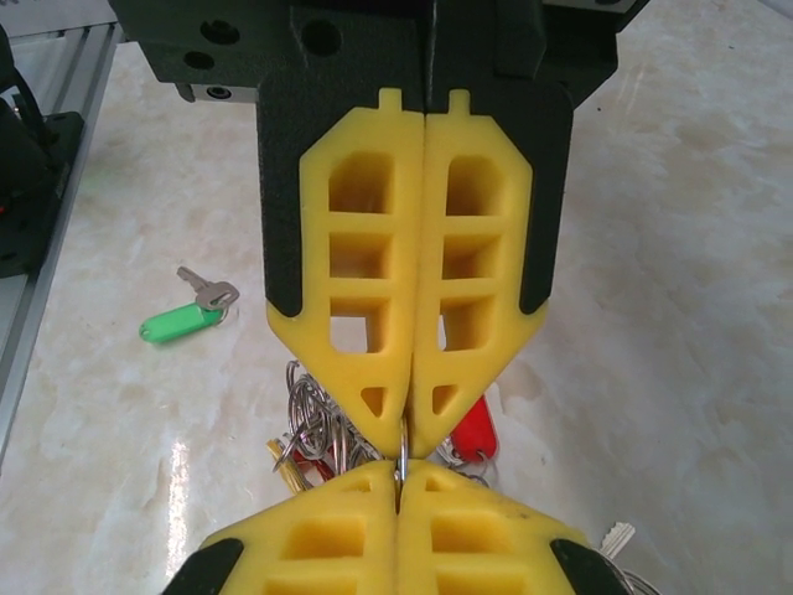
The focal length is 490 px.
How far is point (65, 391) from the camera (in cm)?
28.0
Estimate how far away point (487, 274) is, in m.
0.090
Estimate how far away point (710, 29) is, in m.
0.498
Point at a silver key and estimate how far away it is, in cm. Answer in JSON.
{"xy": [213, 296], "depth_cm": 31.4}
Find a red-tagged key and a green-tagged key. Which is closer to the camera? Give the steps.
Red-tagged key: pixel (475, 439), depth: about 23.9 cm
Green-tagged key: pixel (188, 319), depth: about 29.8 cm
Comparison: 23.9 < 29.8
Closer to the camera: red-tagged key
